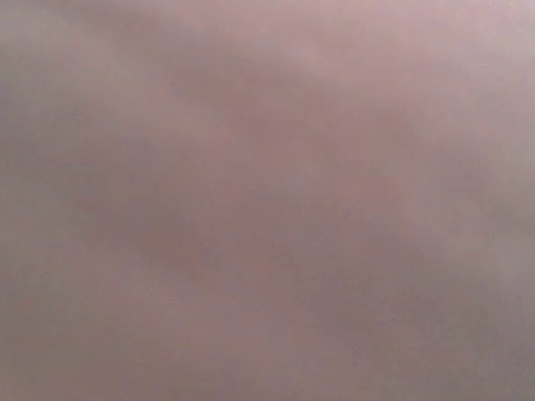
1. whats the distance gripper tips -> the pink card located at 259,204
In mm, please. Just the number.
54
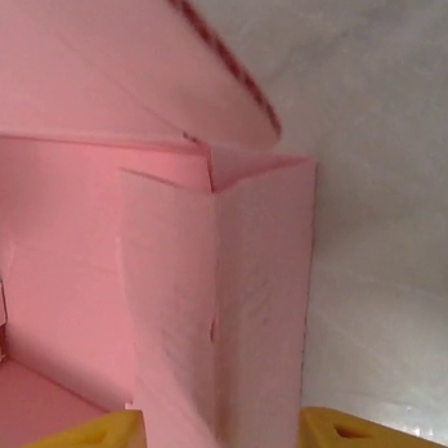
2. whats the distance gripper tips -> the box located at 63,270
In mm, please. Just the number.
112
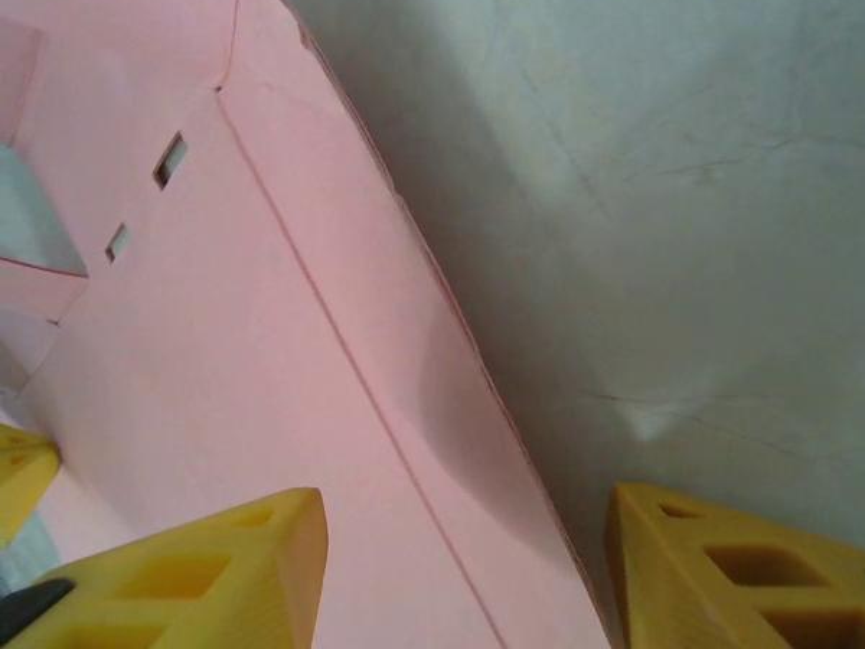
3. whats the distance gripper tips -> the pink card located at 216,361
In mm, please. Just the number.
93
